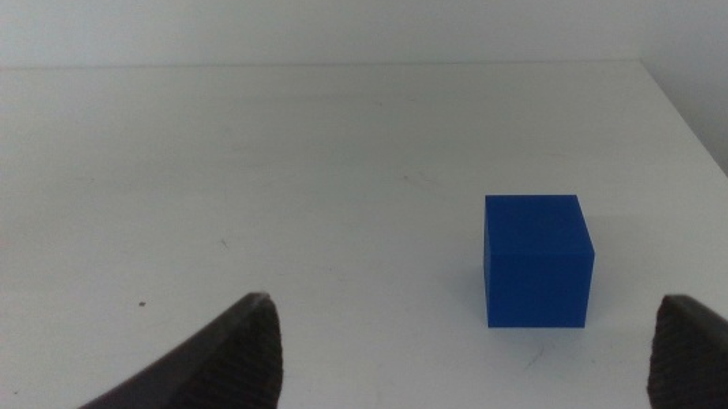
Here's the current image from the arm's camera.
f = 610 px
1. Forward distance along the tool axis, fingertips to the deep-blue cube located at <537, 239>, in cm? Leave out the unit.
17.4
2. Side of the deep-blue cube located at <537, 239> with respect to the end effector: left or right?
right
